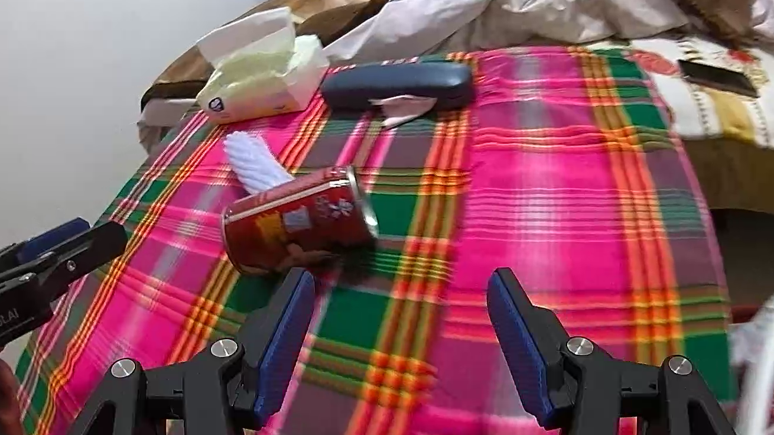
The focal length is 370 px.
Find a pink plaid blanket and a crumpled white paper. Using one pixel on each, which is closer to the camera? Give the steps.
Pink plaid blanket: at (553, 208), depth ≈ 20.7 cm
Crumpled white paper: at (406, 107), depth ≈ 30.7 cm
Depths: 20.7 < 30.7
Answer: pink plaid blanket
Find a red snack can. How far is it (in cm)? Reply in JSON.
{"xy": [299, 220], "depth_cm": 19.4}
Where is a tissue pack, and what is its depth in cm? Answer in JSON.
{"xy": [261, 72], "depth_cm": 35.2}
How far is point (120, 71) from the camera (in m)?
1.058
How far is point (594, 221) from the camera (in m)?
0.192
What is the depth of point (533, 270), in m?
0.183
